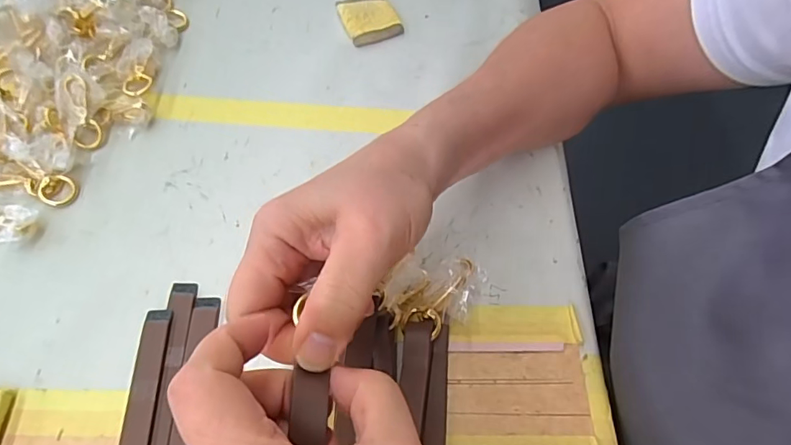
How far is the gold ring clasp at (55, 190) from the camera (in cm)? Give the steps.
Endpoints: (32, 191), (79, 191)
True size ≈ 3.2 cm
Size in the image = 79 − 32 = 47 px
Focal length ≈ 490 px
Distance from the camera = focal length × true size / size in the image = 490 × 3.2 / 47 = 33.4 cm
